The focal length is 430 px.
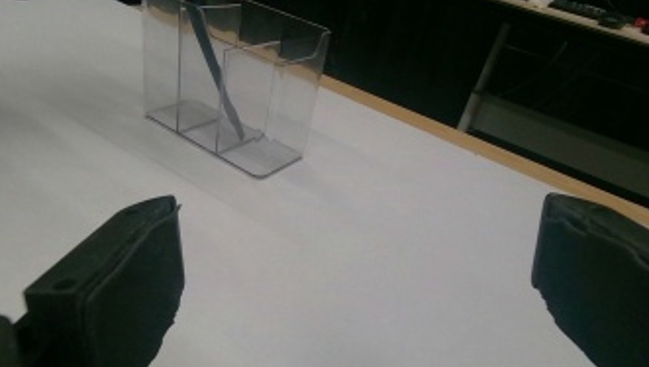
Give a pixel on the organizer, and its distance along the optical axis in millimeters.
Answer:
(240,61), 270 millimeters

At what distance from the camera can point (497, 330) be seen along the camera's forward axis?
0.23 meters

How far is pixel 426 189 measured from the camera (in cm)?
34.9

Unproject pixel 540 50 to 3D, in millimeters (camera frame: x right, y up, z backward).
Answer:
(773, 478, -1533)

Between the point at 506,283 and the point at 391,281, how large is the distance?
0.08 meters

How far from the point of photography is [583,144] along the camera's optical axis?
62.81 inches

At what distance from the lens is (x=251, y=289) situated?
0.22m

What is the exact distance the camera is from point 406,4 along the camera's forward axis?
1578mm

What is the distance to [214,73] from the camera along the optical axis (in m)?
0.28

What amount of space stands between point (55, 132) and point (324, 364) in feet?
0.81

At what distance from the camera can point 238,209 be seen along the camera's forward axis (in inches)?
10.74

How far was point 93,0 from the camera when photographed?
0.59m

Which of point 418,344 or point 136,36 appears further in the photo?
point 136,36

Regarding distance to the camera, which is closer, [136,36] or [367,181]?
[367,181]

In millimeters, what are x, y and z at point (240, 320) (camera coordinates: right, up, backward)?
(-40, -65, -201)

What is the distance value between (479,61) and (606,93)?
450 mm

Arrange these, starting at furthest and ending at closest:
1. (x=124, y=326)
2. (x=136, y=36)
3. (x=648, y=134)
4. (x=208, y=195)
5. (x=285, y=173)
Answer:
(x=648, y=134) → (x=136, y=36) → (x=285, y=173) → (x=208, y=195) → (x=124, y=326)

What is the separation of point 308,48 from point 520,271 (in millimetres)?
209
